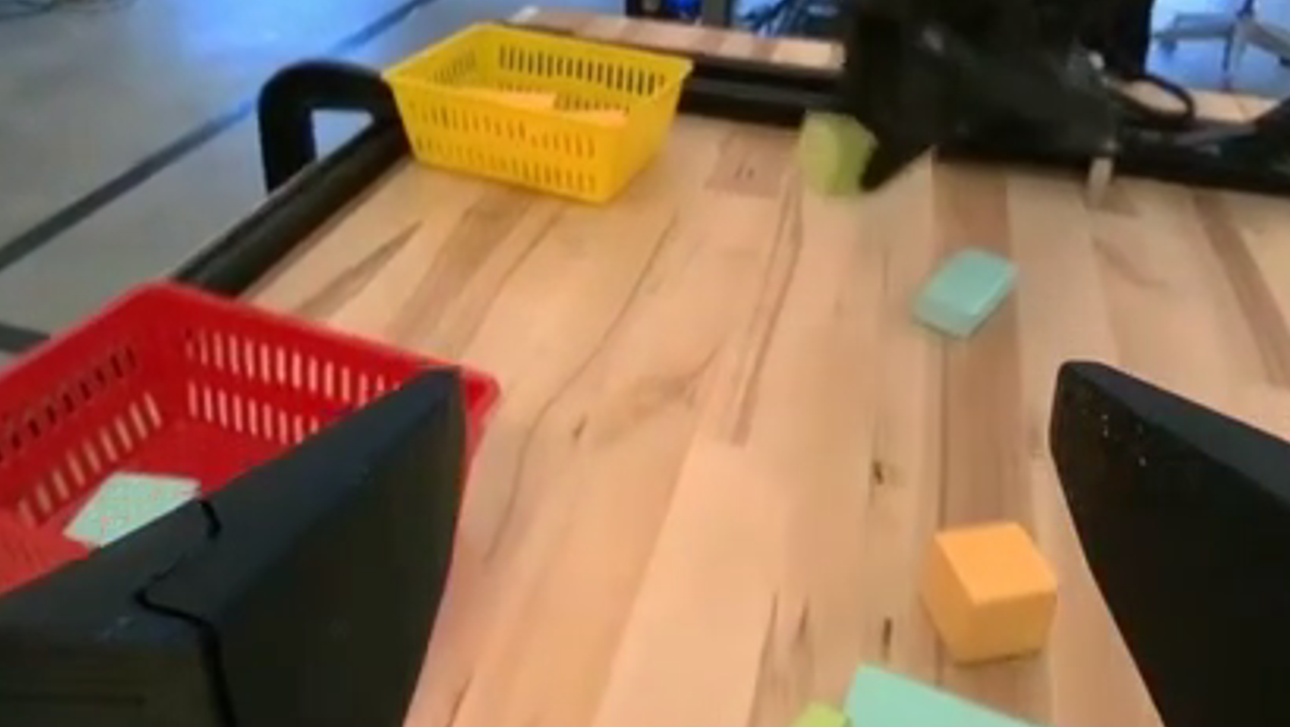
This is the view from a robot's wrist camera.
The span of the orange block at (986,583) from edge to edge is 43 millimeters.
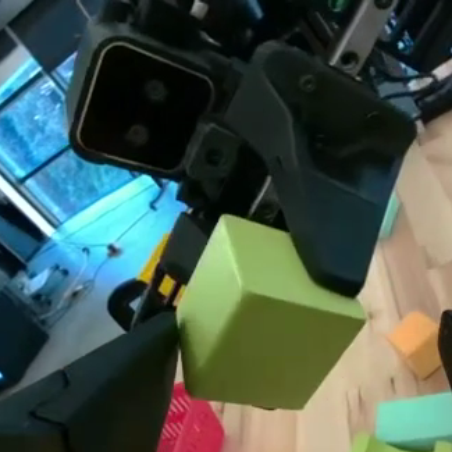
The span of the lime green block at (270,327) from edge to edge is 40 millimeters.
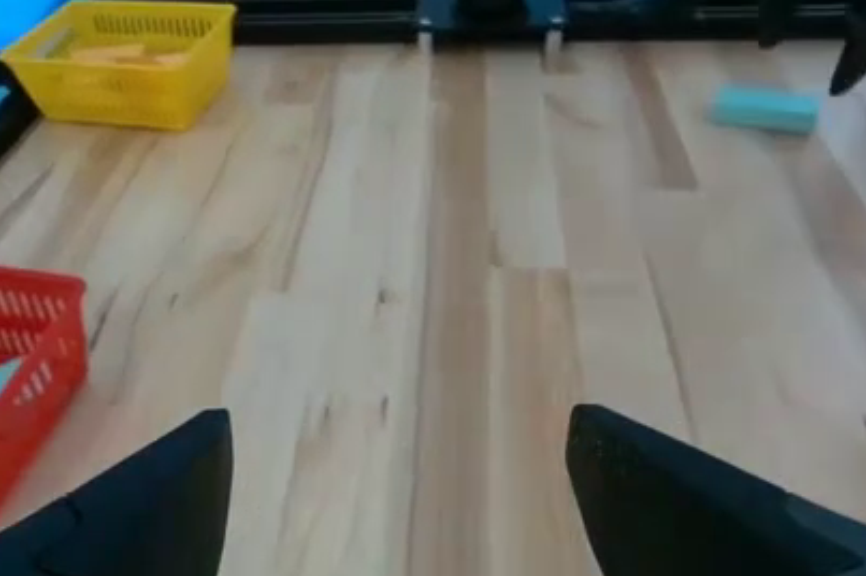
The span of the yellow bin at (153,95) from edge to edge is 170 millimeters.
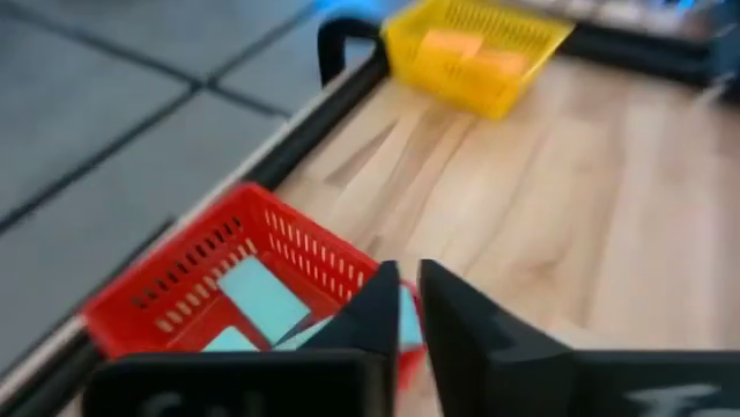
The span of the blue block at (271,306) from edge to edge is 28 millimeters.
